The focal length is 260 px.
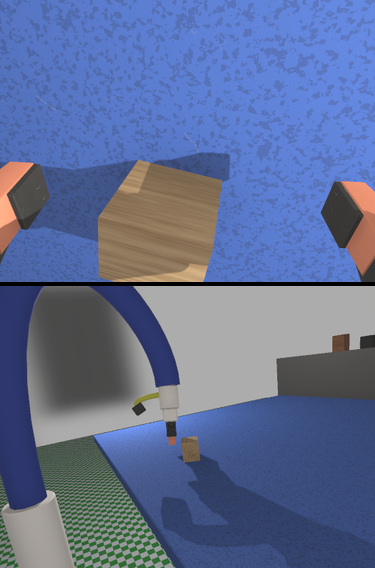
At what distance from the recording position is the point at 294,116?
129 millimetres

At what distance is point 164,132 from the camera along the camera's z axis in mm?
147

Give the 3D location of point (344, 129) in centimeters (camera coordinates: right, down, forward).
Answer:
(7.6, -0.6, 12.6)

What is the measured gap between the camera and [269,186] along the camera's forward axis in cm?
15.0

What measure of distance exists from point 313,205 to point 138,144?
107 mm

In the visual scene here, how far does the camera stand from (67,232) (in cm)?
20.3

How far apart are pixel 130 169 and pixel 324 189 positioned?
0.370ft

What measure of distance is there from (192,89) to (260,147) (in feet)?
0.156

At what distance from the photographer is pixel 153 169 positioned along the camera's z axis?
0.499 feet

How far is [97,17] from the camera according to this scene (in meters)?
0.126

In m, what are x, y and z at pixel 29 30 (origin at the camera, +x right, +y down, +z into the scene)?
(-0.082, -0.057, 0.136)

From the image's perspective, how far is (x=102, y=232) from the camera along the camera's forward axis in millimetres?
119

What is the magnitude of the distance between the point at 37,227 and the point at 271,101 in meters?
0.199

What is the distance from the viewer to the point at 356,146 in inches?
5.08

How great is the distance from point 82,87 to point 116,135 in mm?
32

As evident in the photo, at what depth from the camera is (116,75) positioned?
0.450ft

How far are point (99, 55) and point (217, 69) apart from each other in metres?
0.061

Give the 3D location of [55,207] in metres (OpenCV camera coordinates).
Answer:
(-0.096, 0.048, 0.193)
